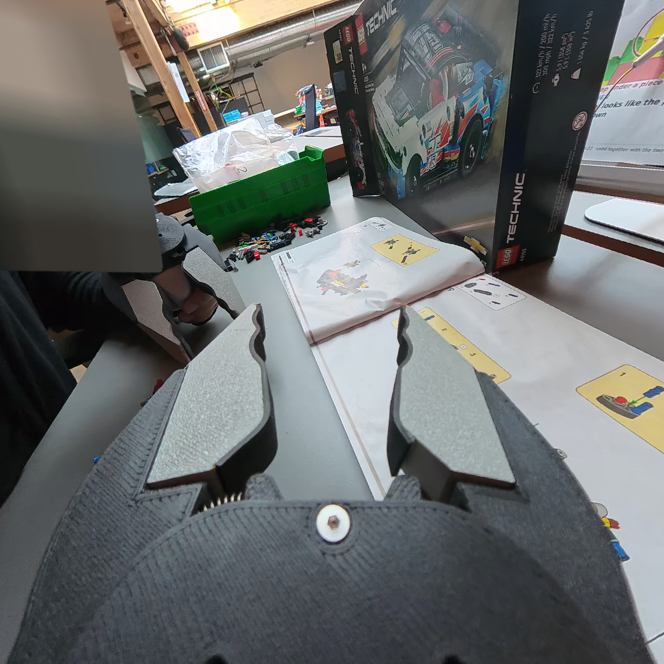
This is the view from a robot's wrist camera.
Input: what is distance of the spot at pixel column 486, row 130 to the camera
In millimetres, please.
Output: Approx. 226 millimetres
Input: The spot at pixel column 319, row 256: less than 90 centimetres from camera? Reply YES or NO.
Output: YES
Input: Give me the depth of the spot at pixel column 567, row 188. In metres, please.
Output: Approx. 0.236 metres
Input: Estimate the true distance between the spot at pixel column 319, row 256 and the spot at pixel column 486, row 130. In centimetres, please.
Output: Approx. 24.5 centimetres
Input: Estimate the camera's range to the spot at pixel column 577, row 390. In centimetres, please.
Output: Approx. 17.0 centimetres
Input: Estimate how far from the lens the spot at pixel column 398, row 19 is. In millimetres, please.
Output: Approx. 304 millimetres
